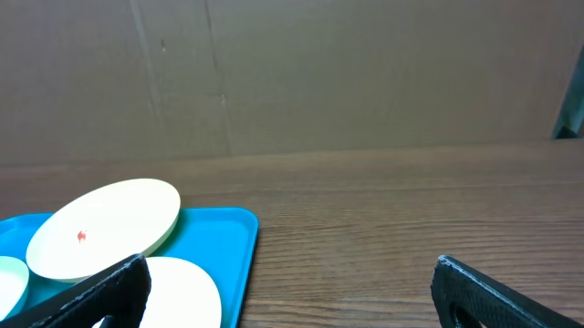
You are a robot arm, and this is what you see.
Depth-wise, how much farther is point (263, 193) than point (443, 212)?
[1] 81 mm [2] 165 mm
1
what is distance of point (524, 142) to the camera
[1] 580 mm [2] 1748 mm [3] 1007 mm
1
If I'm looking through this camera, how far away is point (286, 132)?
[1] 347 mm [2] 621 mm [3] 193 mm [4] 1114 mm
2
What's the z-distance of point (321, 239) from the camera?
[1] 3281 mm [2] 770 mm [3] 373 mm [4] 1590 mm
3
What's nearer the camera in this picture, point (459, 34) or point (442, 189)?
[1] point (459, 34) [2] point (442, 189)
2
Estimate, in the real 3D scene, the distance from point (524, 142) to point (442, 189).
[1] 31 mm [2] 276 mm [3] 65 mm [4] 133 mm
2
